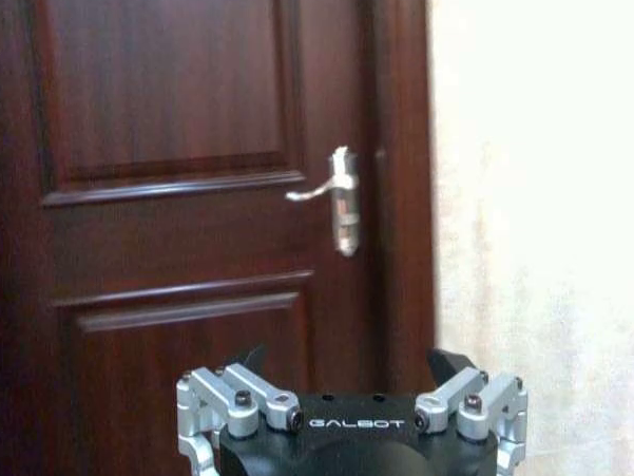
Question: What's the camera depth reading for the spot at pixel (277,222)?
Answer: 25.0 inches

Question: Give me the depth of the spot at pixel (169,360).
Answer: 25.3 inches

Question: Work out how far the spot at pixel (418,339) is from the camera's viewpoint.
Answer: 21.5 inches

Question: How far off is the spot at pixel (544,251) from whoever took this picture?
Answer: 22.4 inches

